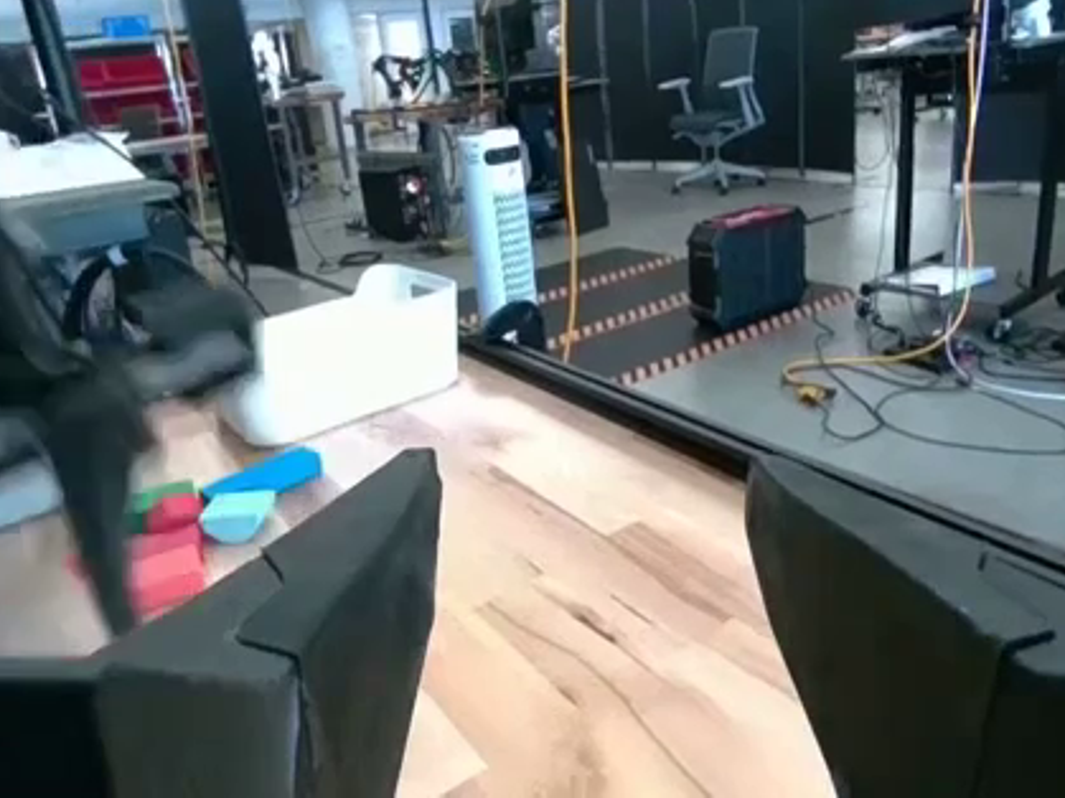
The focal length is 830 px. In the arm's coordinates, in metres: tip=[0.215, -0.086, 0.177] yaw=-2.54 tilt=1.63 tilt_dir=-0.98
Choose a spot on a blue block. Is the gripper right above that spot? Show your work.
Blue block: pixel (235, 514)
Going straight down, the gripper lands: below the picture
Error right in the picture ≈ -0.194 m
Error up in the picture ≈ 0.330 m
Picture right, in the arm's axes = (cos(yaw), sin(yaw)) = (cos(-2.54), sin(-2.54)) = (-0.824, -0.566)
Picture up, in the arm's axes = (-sin(yaw), cos(yaw)) = (0.566, -0.824)
Move = error right * picture right + error up * picture up = -0.194 * (-0.824, -0.566) + 0.330 * (0.566, -0.824) = (0.347, -0.162) m
Target = tip + move = (0.215, -0.086) + (0.347, -0.162) = (0.562, -0.248) m
Distance to move = sqrt(0.347^2 + (-0.162)^2) = 0.383 m
Lined up (within 0.02 m)? 0.383 >= 0.02, so no
